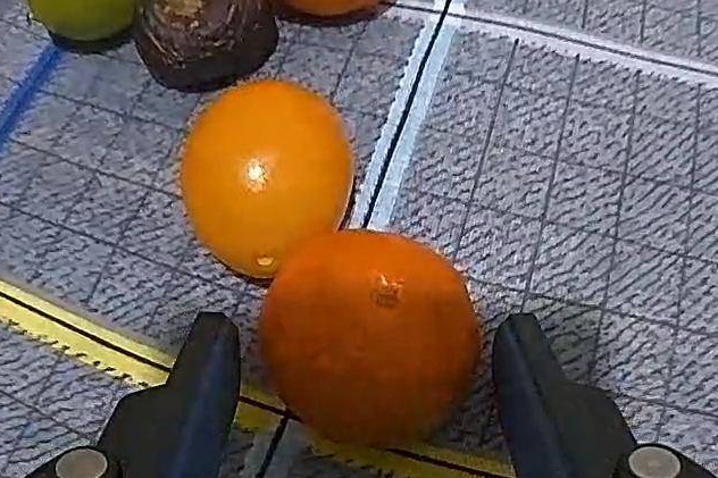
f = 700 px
Operator: Taking the mandarin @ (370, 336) as the reference, is the dark brown fruit @ (207, 30) closer or farther from the camera's point of view?
Robot: farther
Operator: Seen in the photo, is the mandarin positioned left or right of the dark brown fruit @ (207, 30)?
Robot: right
Operator: Quick one: in the image, is the mandarin down or up from the dark brown fruit @ (207, 30)?
Robot: down
Operator: Is the width of the mandarin small enough for fingers that open to 2.2 cm? True or false?
Robot: False
